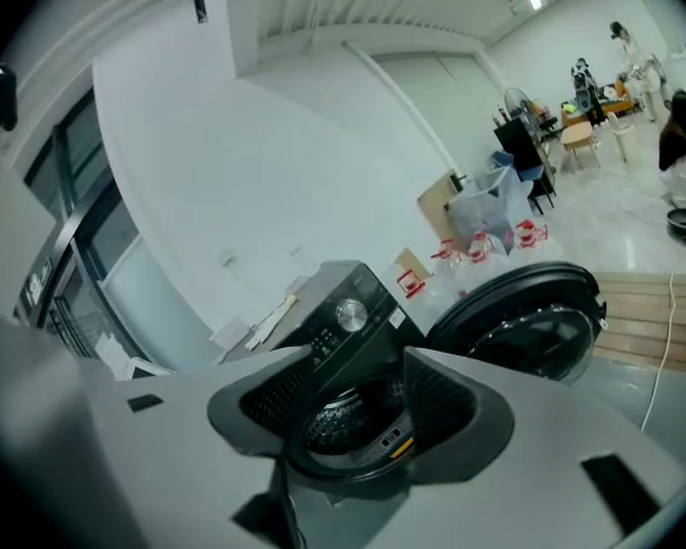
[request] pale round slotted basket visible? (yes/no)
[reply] No.
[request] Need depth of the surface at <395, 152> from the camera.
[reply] 1.28 meters.
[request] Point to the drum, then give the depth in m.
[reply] <332, 422>, 0.69 meters
